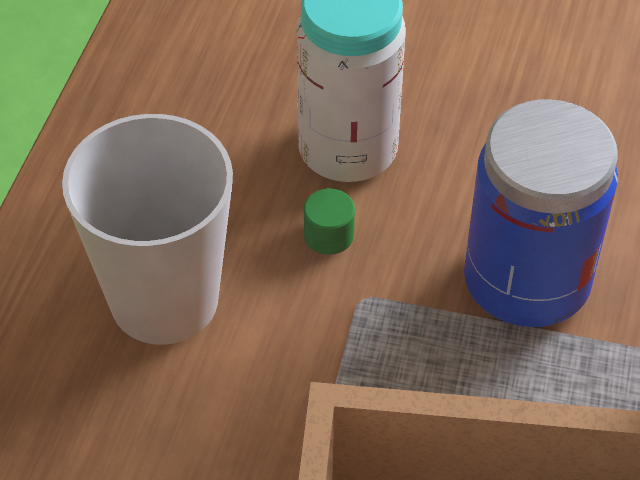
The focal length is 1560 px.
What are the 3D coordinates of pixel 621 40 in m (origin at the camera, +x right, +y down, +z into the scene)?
(0.193, -0.128, 1.000)

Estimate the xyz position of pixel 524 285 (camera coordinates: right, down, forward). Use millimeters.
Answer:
(108, 24, 829)

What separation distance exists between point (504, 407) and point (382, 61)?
234 millimetres

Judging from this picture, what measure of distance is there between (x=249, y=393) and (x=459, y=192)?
0.603ft

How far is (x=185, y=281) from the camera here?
2.648 ft

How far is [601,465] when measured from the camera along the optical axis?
0.714 metres

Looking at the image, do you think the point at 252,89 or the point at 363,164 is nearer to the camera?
the point at 363,164

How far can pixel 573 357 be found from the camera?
85.4cm

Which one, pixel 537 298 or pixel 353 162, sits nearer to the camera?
pixel 537 298

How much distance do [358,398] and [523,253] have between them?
0.505 feet

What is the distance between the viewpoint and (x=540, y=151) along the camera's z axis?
2.588ft

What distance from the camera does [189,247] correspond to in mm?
780

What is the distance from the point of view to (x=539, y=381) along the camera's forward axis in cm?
84.5

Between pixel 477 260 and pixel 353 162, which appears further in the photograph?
pixel 353 162

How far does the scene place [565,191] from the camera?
0.773 meters

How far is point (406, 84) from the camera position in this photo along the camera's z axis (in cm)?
97.7

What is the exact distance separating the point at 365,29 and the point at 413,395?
0.227 metres
